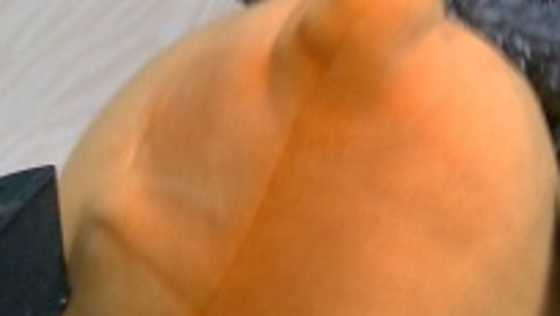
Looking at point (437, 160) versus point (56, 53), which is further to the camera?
point (56, 53)

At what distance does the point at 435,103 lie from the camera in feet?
0.301

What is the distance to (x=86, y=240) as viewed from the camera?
91 mm

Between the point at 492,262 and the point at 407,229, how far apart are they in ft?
0.043

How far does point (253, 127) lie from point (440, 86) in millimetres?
30

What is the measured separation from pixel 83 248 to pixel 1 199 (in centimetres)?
1.7

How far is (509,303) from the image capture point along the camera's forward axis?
0.085 metres

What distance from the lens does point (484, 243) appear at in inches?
3.42

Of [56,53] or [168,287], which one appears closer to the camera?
[168,287]

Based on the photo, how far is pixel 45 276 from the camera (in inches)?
3.29

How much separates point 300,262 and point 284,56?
3.2 cm

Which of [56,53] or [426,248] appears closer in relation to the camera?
[426,248]

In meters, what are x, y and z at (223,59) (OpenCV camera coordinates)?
(-0.010, -0.017, 0.102)

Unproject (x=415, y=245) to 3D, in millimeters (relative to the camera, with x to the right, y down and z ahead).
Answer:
(20, 13, 91)

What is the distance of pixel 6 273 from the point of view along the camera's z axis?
0.072m

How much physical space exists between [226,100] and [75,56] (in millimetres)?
206

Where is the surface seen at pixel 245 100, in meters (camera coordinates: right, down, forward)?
(-0.006, -0.009, 0.097)

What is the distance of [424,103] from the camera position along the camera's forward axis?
0.300 ft

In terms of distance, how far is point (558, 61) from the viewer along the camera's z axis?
0.118m

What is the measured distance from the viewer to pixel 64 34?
0.291 meters

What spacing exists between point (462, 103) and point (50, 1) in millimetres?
275
